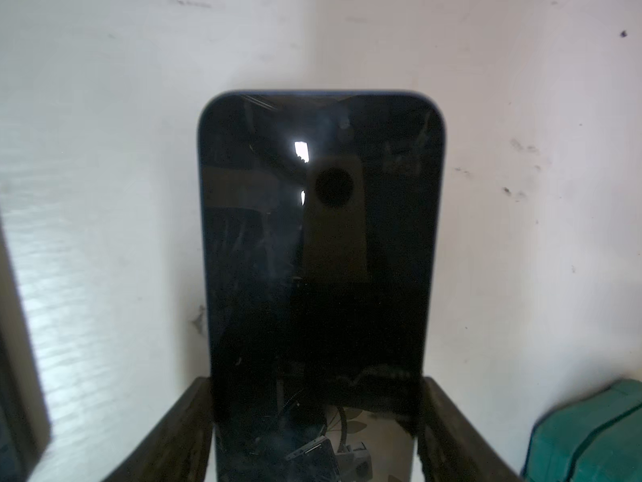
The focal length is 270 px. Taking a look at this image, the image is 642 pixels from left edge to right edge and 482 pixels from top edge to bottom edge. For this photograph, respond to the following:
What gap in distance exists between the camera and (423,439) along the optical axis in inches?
3.47

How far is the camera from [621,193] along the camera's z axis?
218 millimetres

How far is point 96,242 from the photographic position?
0.080m

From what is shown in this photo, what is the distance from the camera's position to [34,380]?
0.258 ft

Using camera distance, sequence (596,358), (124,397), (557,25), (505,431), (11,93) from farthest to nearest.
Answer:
(596,358), (505,431), (557,25), (124,397), (11,93)

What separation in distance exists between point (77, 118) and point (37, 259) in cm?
3.9

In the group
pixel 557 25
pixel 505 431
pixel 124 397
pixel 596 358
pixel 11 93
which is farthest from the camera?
pixel 596 358

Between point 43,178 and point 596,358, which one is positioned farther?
point 596,358

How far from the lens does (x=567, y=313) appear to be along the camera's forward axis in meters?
0.216

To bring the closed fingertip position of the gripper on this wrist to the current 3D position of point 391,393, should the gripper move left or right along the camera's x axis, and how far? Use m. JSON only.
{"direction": "right", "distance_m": 0.026}

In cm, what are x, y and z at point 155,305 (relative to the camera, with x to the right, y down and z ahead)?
(-5.6, 2.1, 9.0)

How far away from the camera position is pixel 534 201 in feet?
0.562

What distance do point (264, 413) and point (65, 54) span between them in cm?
11.4

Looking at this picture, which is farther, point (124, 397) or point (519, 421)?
point (519, 421)

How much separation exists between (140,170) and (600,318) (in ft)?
1.157

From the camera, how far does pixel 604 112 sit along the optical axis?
187 mm

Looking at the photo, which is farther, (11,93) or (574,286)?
(574,286)

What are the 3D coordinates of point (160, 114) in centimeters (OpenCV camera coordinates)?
(-4.9, -3.6, 8.1)

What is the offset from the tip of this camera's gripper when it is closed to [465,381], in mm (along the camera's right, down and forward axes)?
(94, 33, 77)

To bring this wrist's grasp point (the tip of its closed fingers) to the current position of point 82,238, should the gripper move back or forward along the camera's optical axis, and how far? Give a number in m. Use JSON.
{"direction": "back", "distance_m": 0.017}

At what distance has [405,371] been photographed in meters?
0.090

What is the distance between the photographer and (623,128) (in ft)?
0.660

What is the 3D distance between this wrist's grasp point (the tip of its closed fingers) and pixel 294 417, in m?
0.010

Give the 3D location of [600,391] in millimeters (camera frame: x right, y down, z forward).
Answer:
(275, 139, 272)

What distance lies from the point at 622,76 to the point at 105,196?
1.006 ft

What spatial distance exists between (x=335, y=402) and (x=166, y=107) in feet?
0.342
